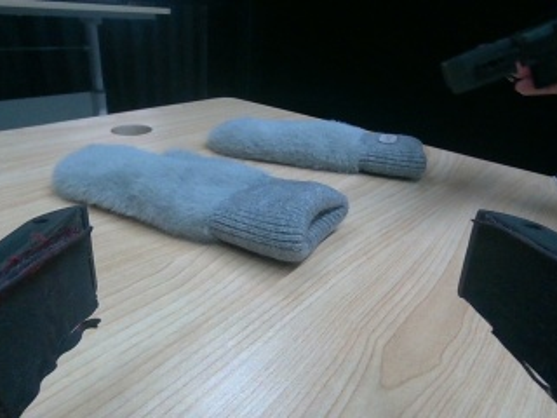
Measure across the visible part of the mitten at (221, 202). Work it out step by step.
True size: about 21.2 cm
Edge pixels: (60, 162), (333, 230)
Size in pixels = sqrt((333 - 60)^2 + (230 - 162)^2) = 281 px
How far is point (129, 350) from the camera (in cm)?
16.5
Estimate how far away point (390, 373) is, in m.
0.161
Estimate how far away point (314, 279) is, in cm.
21.8
